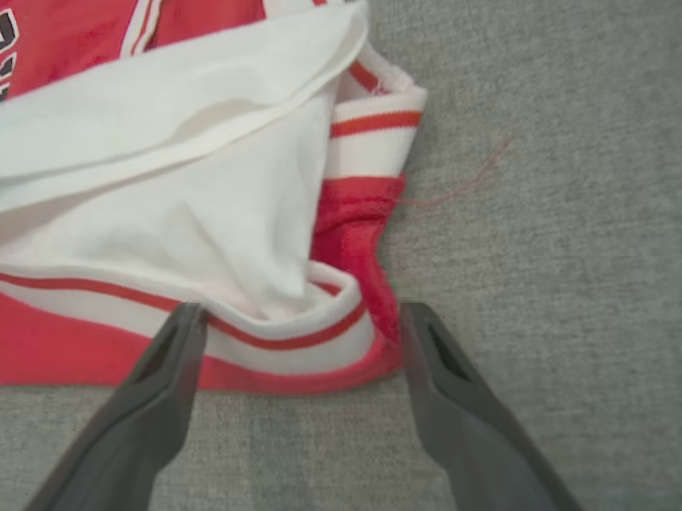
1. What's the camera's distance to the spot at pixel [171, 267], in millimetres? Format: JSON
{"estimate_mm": 111}
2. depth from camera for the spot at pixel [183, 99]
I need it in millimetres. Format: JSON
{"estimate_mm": 110}
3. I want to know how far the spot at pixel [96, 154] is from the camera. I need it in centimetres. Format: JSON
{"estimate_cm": 11}
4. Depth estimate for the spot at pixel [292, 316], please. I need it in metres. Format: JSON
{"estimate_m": 0.10}
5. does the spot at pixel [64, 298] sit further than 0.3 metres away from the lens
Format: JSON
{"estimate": false}
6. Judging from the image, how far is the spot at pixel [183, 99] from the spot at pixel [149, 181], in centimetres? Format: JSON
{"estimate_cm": 2}
